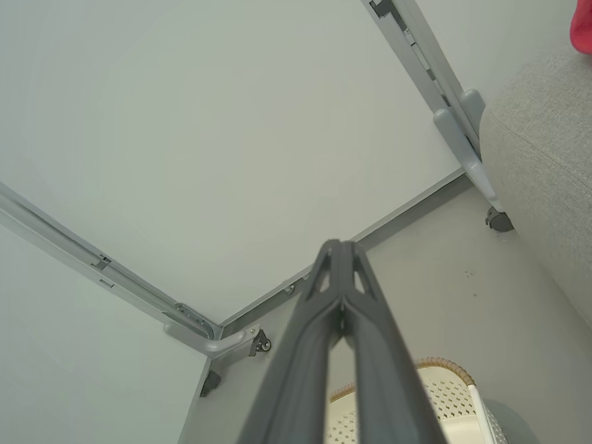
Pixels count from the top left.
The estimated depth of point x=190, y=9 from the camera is 28.1 inches.
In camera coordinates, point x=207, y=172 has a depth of 35.8 inches.
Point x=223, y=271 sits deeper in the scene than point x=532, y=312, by 22.2 inches.
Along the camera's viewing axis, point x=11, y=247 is 34.1 inches out.
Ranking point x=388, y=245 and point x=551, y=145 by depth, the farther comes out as point x=388, y=245.
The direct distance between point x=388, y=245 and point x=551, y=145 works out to 27.1 inches.
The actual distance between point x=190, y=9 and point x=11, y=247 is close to 28.3 inches.
